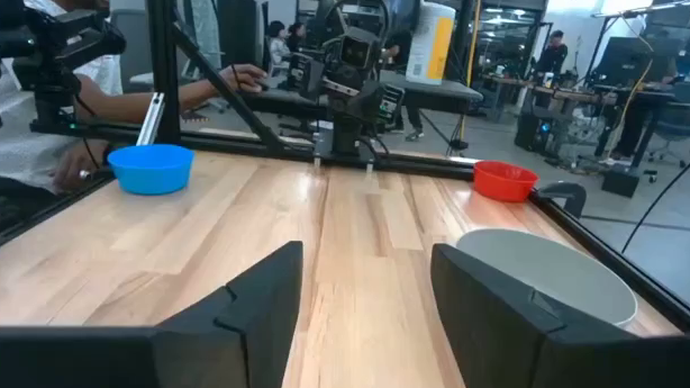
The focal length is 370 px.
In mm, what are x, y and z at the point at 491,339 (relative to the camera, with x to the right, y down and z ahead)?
(30, 29, 73)

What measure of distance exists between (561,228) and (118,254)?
63.1 cm

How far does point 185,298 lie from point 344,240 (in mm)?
207

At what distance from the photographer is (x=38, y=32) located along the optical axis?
606 mm

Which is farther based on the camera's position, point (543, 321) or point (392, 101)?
point (392, 101)

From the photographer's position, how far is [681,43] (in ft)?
11.157

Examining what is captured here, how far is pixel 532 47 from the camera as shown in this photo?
13.369 ft

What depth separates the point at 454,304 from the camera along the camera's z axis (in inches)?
3.52

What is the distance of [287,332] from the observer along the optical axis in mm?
86

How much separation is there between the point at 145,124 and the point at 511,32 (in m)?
4.452

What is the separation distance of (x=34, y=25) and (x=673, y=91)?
4.702 meters

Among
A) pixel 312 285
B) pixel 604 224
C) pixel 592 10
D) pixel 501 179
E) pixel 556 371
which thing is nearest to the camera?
pixel 556 371

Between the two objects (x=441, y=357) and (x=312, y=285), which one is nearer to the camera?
(x=441, y=357)

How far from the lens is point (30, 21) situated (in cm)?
59.0

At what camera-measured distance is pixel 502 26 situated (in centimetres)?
410.9

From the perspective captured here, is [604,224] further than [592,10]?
No

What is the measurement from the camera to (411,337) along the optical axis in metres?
0.337

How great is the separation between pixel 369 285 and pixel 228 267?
0.155m

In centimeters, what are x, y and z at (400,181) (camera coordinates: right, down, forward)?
(10.8, -2.4, 70.8)

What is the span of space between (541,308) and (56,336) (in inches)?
2.83

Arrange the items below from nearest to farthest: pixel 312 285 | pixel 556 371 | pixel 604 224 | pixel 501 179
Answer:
1. pixel 556 371
2. pixel 312 285
3. pixel 501 179
4. pixel 604 224

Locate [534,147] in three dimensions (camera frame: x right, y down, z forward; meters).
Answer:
(2.061, -0.501, 3.965)

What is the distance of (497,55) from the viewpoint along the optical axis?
165.65 inches
